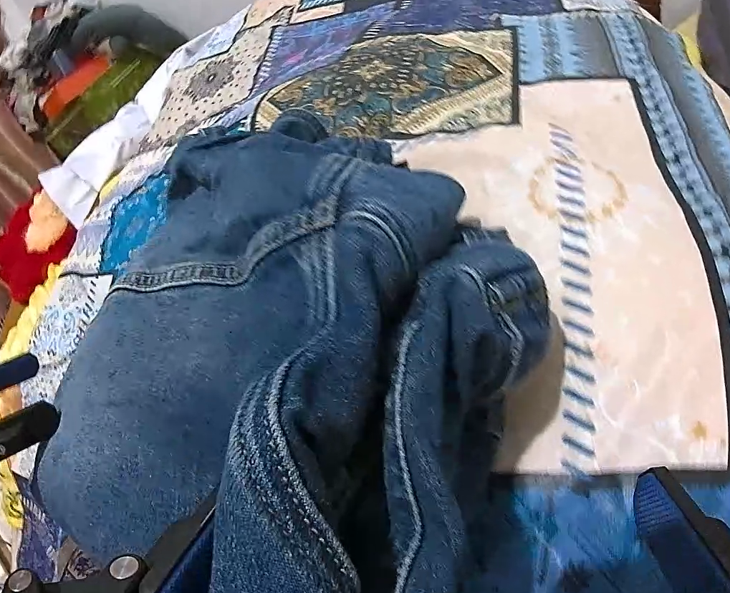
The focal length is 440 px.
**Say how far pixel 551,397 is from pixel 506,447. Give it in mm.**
28 mm.

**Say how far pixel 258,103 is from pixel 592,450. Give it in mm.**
412 mm.

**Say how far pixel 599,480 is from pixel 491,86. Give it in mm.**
307 mm.

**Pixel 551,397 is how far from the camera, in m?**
0.165 m.

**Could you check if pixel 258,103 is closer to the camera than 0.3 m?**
Nope.

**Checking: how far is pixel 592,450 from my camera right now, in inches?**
5.7 in.

